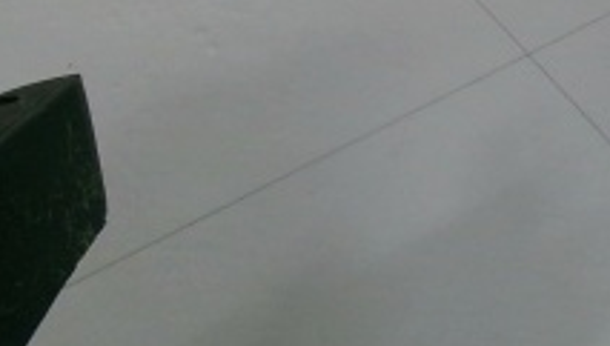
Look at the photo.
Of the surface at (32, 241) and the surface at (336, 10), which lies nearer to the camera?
surface at (32, 241)
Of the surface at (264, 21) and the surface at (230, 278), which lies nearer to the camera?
surface at (230, 278)
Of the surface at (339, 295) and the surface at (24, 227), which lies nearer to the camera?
surface at (24, 227)
